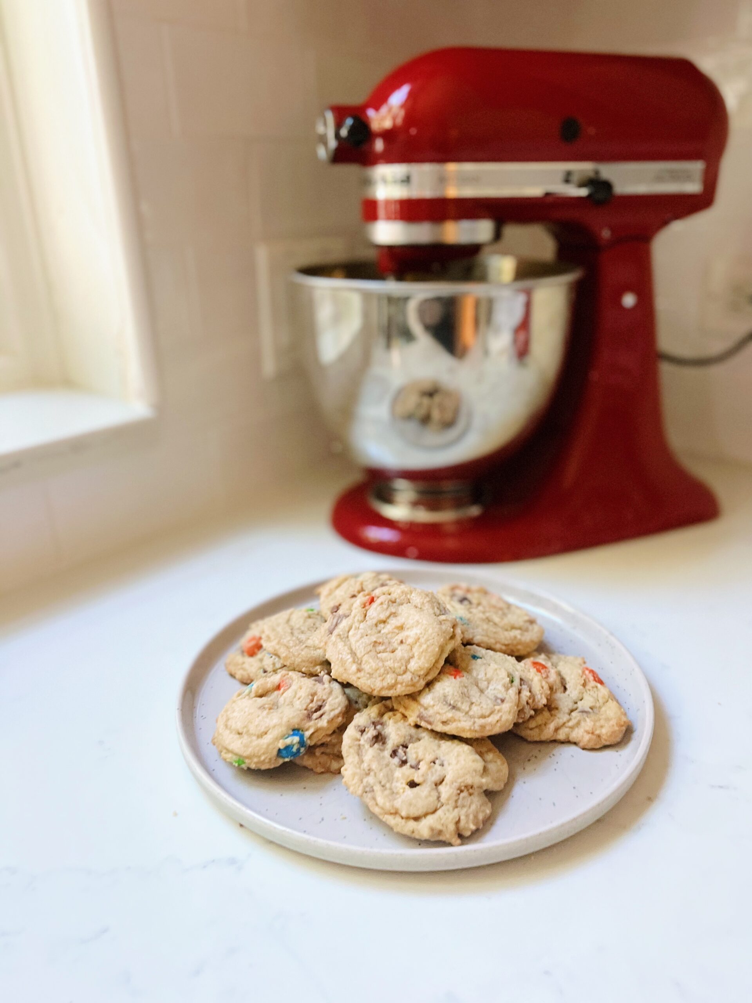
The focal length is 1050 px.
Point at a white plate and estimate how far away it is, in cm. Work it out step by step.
Pixel: (354, 828)
Edges: (194, 772), (647, 744)
Apparent size = √((647 - 194)² + (772 - 744)²) = 454 px
Real size ≈ 21.2 cm
Distance = focal length · real size / apparent size = 1050 · 21.2 / 454 = 49.0 cm
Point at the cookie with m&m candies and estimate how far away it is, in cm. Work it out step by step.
Pixel: (279, 719)
Edges: (217, 746), (343, 690)
Apparent size = √((343 - 217)² + (746 - 690)²) = 138 px
Real size ≈ 6.6 cm
Distance = focal length · real size / apparent size = 1050 · 6.6 / 138 = 50.2 cm
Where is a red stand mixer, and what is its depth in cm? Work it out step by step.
Pixel: (599, 225)
Edges: (510, 558), (539, 52)
Apparent size = √((539 - 510)² + (558 - 52)²) = 507 px
Real size ≈ 33.7 cm
Distance = focal length · real size / apparent size = 1050 · 33.7 / 507 = 69.8 cm
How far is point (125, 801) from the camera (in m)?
0.50
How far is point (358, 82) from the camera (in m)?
0.87
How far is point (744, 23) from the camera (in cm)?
80.0
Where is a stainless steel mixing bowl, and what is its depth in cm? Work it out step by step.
Pixel: (433, 368)
Edges: (331, 428), (579, 276)
Apparent size = √((579 - 331)² + (428 - 276)²) = 291 px
Real size ≈ 19.5 cm
Distance = focal length · real size / apparent size = 1050 · 19.5 / 291 = 70.4 cm
